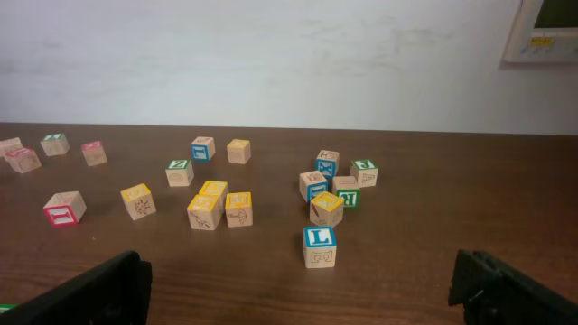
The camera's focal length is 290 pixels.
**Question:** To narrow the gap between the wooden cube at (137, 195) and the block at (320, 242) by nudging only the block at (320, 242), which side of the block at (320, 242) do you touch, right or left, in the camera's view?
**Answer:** Right.

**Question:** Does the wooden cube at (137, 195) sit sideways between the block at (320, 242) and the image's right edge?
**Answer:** No.

